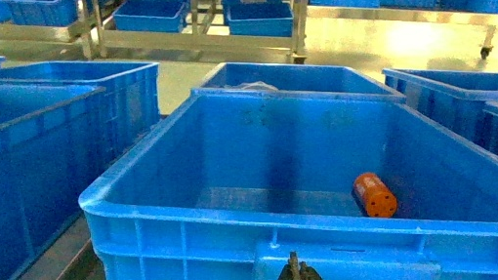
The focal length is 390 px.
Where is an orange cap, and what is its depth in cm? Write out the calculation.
Position in the image: (376, 195)
Opposite edges: (362, 207), (386, 186)
Size in the image = √((386 − 362)² + (207 − 186)²) = 32 px
Real size ≈ 4.6 cm
Depth = focal length × real size ÷ size in the image = 390 × 4.6 ÷ 32 = 56.1 cm
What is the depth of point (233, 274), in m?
0.239
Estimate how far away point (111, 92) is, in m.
0.730
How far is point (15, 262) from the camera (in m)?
0.418
